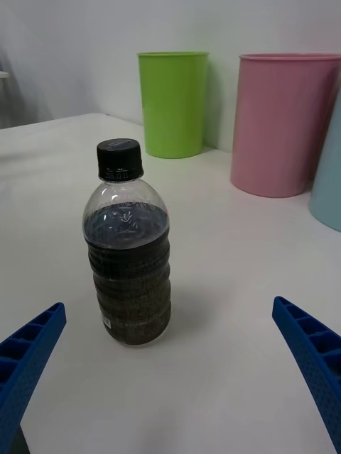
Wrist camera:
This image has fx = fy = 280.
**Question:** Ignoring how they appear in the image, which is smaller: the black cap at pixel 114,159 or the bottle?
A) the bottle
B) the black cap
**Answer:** B

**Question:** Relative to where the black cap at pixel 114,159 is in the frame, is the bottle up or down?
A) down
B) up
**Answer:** A

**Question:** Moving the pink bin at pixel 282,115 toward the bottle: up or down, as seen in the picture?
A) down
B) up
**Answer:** A

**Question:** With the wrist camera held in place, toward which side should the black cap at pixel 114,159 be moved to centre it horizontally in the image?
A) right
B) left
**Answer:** A

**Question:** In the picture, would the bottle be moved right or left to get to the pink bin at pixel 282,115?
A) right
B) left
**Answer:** A

